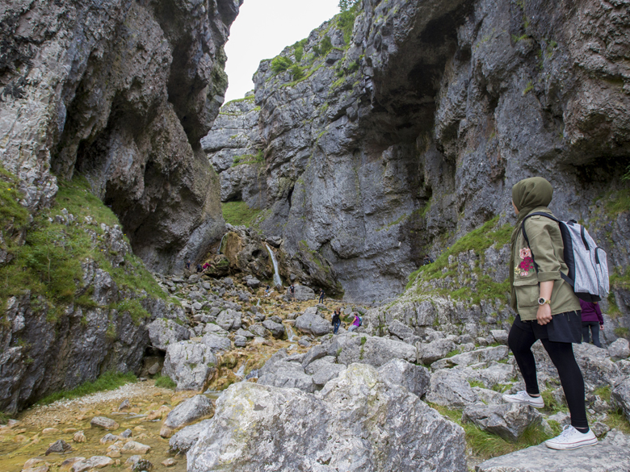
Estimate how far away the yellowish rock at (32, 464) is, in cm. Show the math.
Edge pixels: (23, 467), (48, 467)
Actual size ≈ 31.9 cm
Size in pixels = 48 − 23 = 25 px
Focal length ≈ 340 px
Depth = focal length × actual size ÷ size in pixels = 340 × 31.9 ÷ 25 = 433.8 cm
